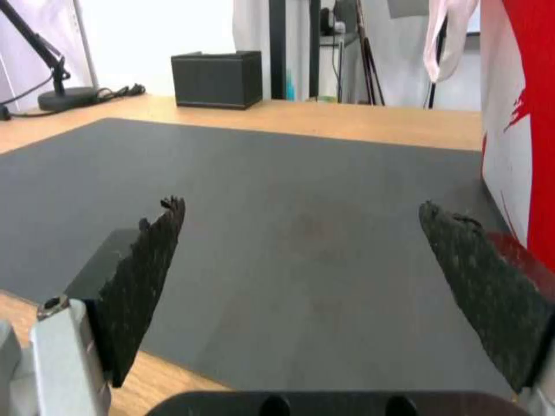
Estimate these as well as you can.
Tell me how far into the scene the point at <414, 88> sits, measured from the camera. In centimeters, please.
264.1 cm

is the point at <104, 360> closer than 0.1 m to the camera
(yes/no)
yes

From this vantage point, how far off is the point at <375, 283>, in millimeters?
236 mm

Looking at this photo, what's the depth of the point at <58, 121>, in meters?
0.683 m

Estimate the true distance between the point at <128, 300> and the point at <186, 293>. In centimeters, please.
15.7 cm

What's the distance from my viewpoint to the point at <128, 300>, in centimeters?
8.7 cm

